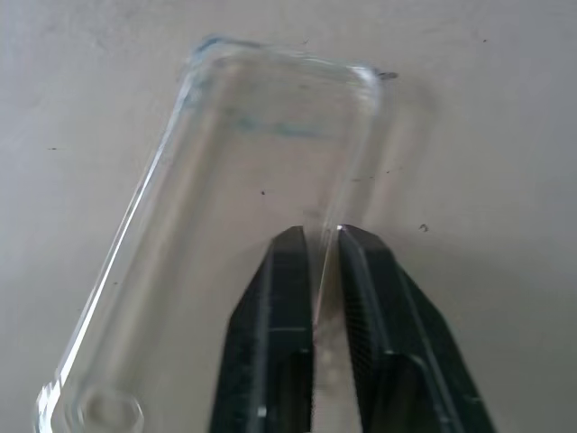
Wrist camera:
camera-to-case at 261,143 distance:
0.111 m
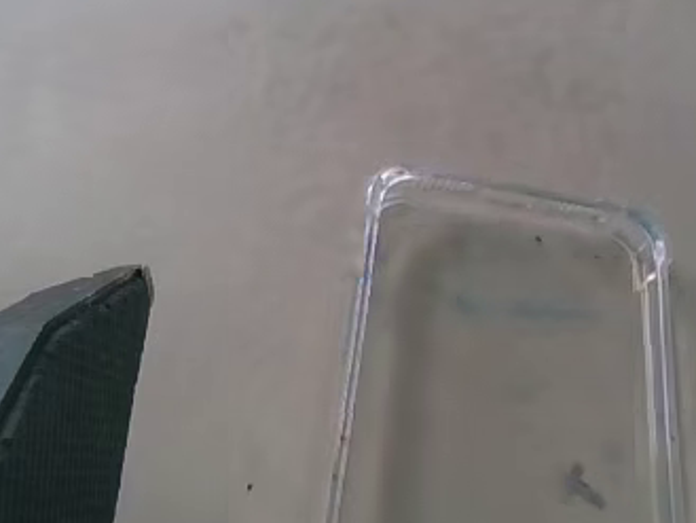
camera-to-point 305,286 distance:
0.155 m
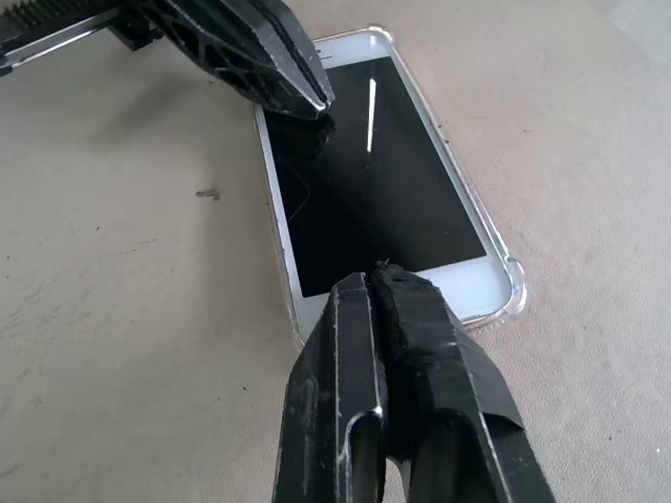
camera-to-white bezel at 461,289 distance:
0.111 m
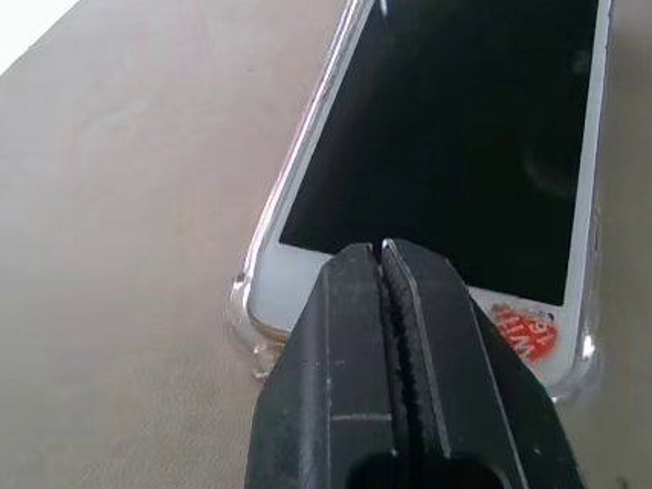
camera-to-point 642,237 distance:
0.114 m
